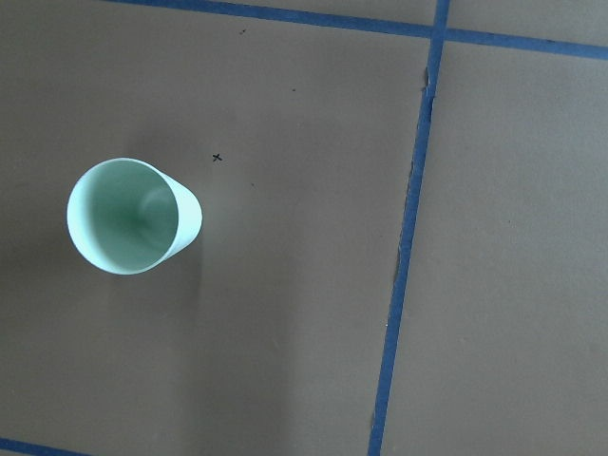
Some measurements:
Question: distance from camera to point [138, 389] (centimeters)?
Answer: It's 37 centimeters away.

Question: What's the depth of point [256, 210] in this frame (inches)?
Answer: Roughly 14 inches from the viewpoint.

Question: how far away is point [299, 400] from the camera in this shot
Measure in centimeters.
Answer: Around 36 centimeters.

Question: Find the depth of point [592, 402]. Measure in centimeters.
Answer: Looks like 35 centimeters.

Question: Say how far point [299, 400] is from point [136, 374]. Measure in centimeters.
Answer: Estimated: 14 centimeters.

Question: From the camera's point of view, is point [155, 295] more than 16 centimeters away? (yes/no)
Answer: Yes.

